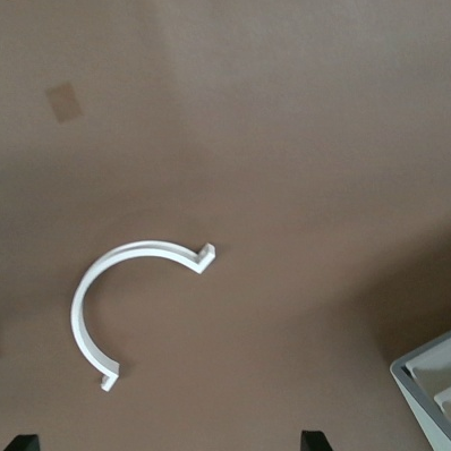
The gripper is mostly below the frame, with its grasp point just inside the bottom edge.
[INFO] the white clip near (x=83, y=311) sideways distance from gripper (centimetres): left 11
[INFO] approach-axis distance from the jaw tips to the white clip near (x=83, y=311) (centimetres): 30
